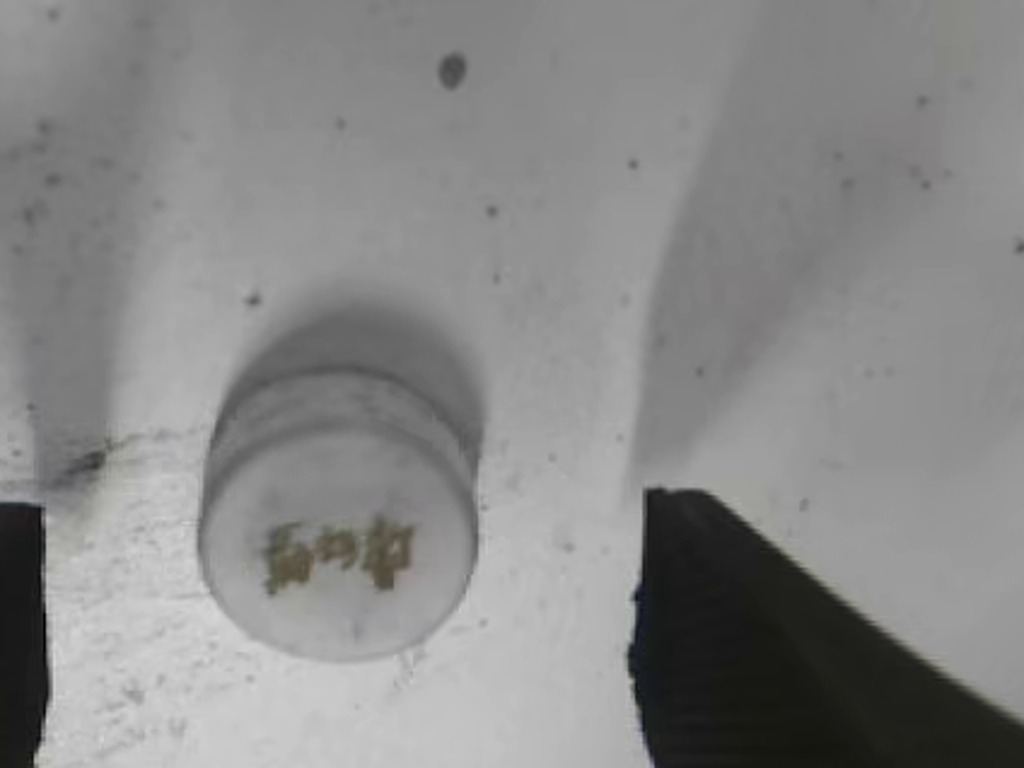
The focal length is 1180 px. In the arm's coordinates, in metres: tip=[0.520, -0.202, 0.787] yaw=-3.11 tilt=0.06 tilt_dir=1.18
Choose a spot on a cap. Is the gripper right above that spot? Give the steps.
Cap: at (336, 513)
Where the gripper would land: (350, 573)
Gap right in the image ≈ -0.002 m
Gap up in the image ≈ 0.007 m
Image right, in the arm's axes = (cos(yaw), sin(yaw)) = (cos(-3.11), sin(-3.11)) = (-1.000, -0.032)
Image up, in the arm's axes = (-sin(yaw), cos(yaw)) = (0.032, -1.000)
Move = gap right × image right + gap up × image up = -0.002 × (-1.000, -0.032) + 0.007 × (0.032, -1.000) = (0.002, -0.007) m
New position = tip + move = (0.520, -0.202) + (0.002, -0.007) = (0.522, -0.209) m
Length of the move = √(0.002² + (-0.007)²) = 0.007 m
Lined up (within 0.02 m)? 0.007 < 0.02, so yes
